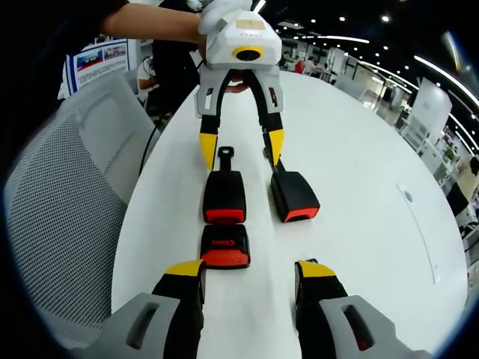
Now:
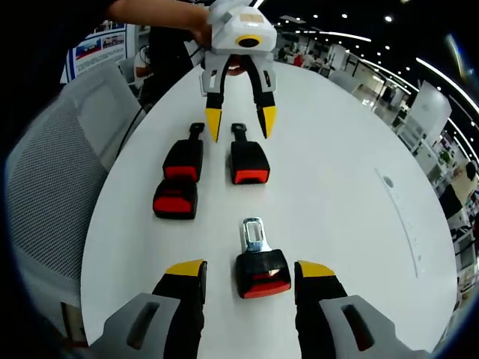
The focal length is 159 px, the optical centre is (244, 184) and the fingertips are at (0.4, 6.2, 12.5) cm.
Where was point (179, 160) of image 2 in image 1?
[222, 201]
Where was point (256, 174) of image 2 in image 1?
[306, 212]
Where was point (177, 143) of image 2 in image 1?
[210, 177]
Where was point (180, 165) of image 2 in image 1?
[225, 208]
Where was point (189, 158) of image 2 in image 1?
[234, 200]
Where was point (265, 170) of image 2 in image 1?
[315, 208]
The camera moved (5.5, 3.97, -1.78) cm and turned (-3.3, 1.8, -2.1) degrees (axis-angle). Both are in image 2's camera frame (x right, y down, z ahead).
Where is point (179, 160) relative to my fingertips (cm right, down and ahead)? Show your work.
In image 1: (222, 201)
Lens distortion: too large to triangulate
Estimated depth: about 19.6 cm
Right of the camera: about -8.6 cm
Down from the camera: about -3.2 cm
From the fingertips = (right, down, depth) - fingertips = (-8.6, -3.2, 19.6) - (0.4, 6.2, 12.5) = (-9.0, -9.4, 7.1) cm
Between the fingers? no
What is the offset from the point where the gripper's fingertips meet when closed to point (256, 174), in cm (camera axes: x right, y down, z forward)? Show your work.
In image 1: (306, 212)
Lens distortion: too large to triangulate
Estimated depth: about 20.9 cm
Right of the camera = (x - centre x) * depth / focal length = (256 - 244) * 20.9 / 159 = 1.6 cm
Down from the camera = (y - centre y) * depth / focal length = (174 - 184) * 20.9 / 159 = -1.3 cm
From the fingertips = (right, down, depth) - fingertips = (1.6, -1.3, 20.9) - (0.4, 6.2, 12.5) = (1.2, -7.5, 8.4) cm
Between the fingers? no
